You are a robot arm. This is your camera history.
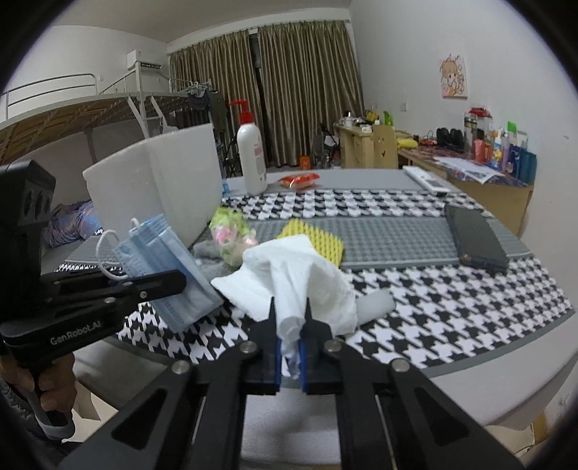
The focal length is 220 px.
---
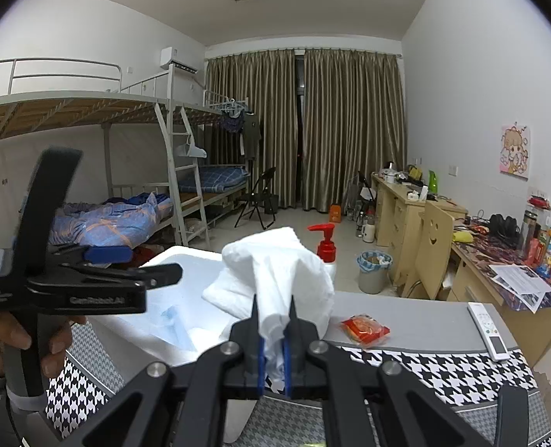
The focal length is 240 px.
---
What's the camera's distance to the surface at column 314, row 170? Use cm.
372.0
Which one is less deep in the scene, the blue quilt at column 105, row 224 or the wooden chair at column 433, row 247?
wooden chair
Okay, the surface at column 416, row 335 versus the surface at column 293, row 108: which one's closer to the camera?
surface at column 416, row 335
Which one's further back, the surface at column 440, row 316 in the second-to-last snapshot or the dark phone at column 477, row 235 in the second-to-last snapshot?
dark phone at column 477, row 235 in the second-to-last snapshot
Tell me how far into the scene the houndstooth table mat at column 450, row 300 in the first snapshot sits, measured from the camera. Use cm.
16.5
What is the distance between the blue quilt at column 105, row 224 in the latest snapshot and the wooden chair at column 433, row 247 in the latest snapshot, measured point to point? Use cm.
185.9
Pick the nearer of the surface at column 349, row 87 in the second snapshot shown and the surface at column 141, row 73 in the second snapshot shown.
surface at column 141, row 73 in the second snapshot shown
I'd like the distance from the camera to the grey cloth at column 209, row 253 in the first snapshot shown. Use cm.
24.9
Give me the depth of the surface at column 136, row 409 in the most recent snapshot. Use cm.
4.7
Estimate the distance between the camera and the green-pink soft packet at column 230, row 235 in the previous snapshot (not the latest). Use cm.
21.3
